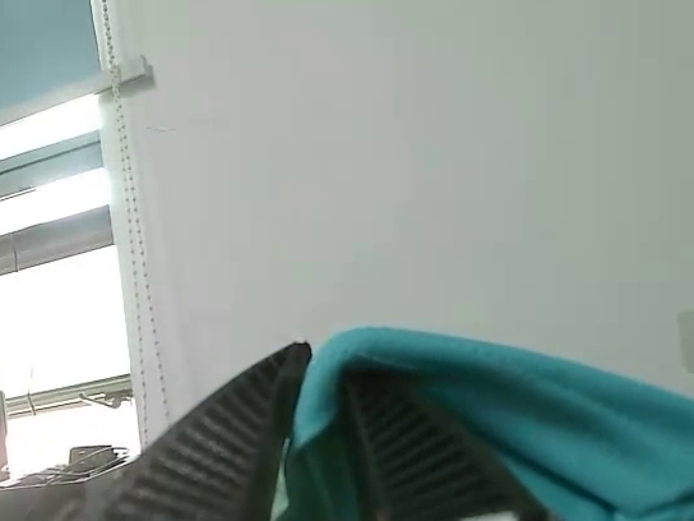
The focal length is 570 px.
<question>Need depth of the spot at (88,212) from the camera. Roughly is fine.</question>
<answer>Around 101 cm.</answer>
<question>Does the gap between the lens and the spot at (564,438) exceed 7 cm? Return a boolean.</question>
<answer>true</answer>
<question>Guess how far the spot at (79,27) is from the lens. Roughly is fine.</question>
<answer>Somewhere near 101 cm.</answer>
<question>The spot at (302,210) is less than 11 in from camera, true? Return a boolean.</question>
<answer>false</answer>
